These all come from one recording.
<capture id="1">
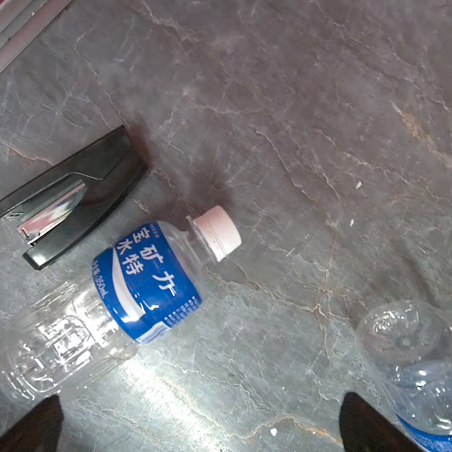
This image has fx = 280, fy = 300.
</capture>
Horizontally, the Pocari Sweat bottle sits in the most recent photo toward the left.
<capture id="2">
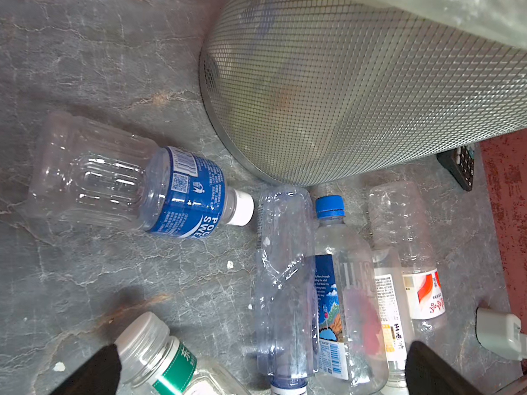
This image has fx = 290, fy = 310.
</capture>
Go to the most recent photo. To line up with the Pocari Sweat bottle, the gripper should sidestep left.
